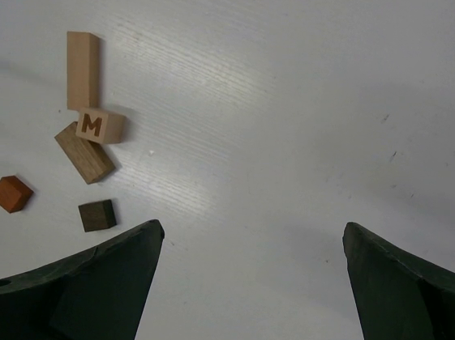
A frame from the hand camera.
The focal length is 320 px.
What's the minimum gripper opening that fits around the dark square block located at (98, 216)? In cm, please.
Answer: Somewhere near 3.3 cm.
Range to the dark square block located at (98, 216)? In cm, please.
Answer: Maybe 33.4 cm.
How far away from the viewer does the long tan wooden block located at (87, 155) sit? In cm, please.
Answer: Roughly 32.3 cm.
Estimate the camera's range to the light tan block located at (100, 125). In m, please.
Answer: Around 0.302 m.
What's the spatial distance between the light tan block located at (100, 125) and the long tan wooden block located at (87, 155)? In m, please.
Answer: Close to 0.041 m.
